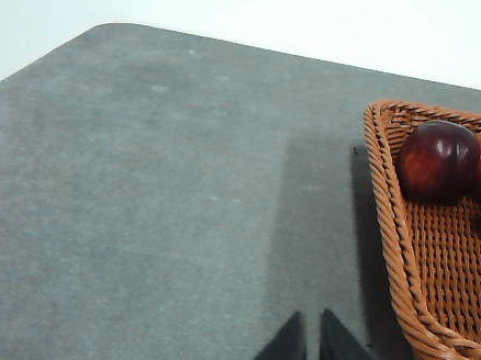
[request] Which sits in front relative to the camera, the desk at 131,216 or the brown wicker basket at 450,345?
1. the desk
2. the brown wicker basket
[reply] 2.
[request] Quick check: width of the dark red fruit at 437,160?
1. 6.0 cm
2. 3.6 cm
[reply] 1.
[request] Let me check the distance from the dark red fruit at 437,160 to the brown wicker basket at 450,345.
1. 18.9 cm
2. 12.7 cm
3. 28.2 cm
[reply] 1.
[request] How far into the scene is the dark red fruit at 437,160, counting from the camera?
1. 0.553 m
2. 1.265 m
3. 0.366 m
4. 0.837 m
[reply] 3.
